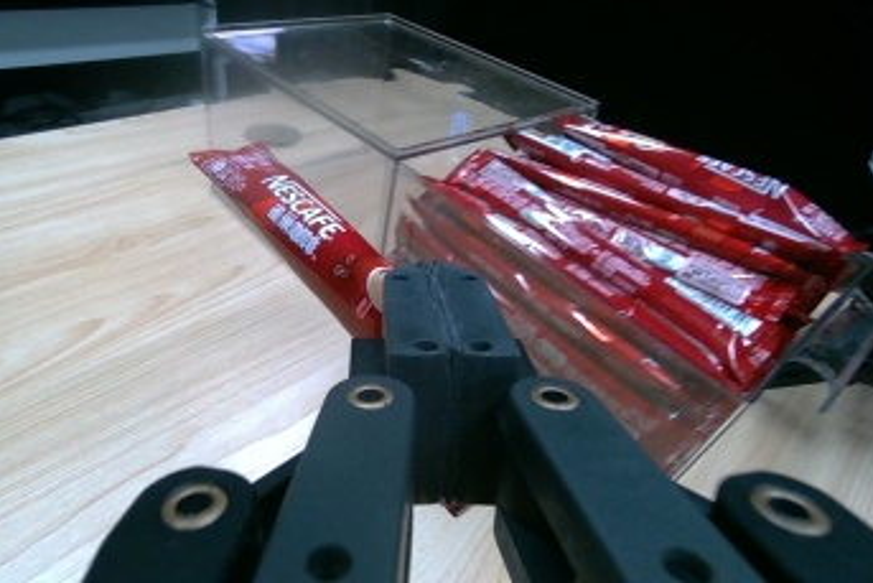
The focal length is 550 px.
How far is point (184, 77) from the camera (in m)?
2.017
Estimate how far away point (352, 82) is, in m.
0.415
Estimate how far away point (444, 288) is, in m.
0.106
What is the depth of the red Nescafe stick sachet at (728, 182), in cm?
24.6
